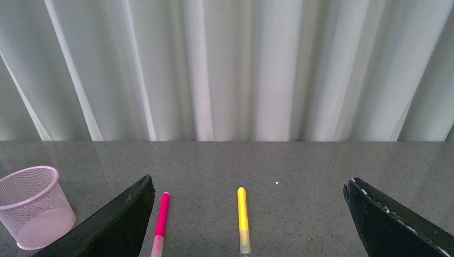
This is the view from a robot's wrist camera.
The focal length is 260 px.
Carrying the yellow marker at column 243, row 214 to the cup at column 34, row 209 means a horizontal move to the left in the frame.
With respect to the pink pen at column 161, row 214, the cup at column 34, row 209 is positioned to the left in the frame.
